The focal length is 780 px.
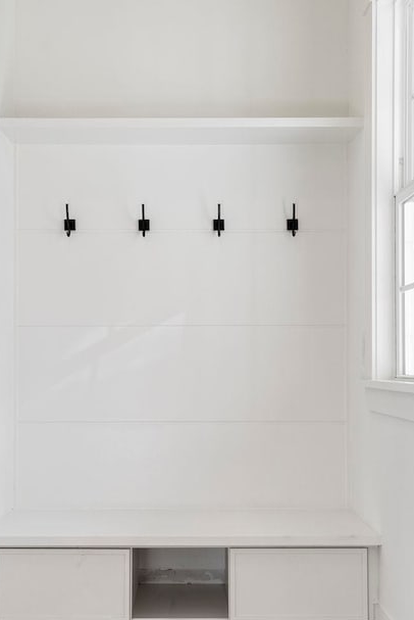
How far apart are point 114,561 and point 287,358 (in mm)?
1114

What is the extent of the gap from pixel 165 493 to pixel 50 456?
1.68 feet

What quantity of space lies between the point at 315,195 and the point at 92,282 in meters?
1.02

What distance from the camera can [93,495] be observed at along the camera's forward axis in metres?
3.26

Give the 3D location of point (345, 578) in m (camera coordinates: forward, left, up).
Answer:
(2.81, -0.50, -0.97)

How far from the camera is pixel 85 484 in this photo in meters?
3.26

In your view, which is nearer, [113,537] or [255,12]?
[113,537]

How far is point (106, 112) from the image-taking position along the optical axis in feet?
11.0

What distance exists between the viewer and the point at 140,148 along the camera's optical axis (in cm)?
335

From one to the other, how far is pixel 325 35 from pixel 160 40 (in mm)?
708

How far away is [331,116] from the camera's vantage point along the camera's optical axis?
11.1 feet

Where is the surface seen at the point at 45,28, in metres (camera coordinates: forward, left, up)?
(3.39, 0.69, 1.20)

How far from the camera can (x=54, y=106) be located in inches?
132

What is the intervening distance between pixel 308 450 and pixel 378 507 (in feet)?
1.74

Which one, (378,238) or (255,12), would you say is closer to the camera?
(378,238)

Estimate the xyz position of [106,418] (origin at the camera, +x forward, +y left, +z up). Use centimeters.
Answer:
(329, 43, -46)

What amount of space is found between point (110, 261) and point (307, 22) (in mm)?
1327

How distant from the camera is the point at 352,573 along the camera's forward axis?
2808mm

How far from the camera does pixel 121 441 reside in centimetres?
328

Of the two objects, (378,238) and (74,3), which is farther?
(74,3)

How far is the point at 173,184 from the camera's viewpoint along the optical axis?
3.35 m
